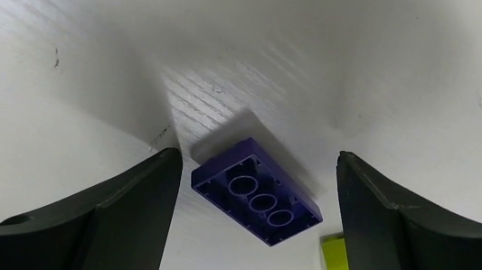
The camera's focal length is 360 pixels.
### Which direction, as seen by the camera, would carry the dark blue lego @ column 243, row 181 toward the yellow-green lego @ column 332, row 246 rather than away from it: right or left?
right

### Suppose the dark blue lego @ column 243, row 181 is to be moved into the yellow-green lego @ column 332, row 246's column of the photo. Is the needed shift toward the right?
yes

